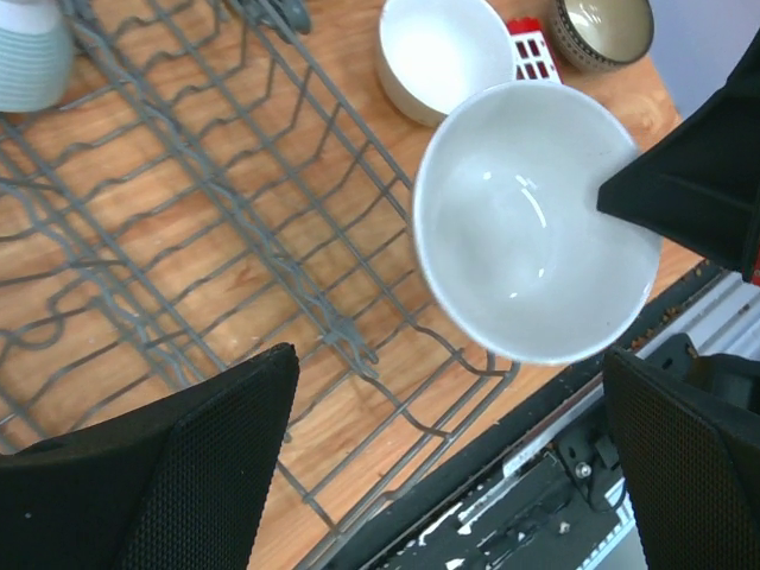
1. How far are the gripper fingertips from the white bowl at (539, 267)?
11.9 centimetres
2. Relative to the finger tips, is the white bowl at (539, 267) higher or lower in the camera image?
higher
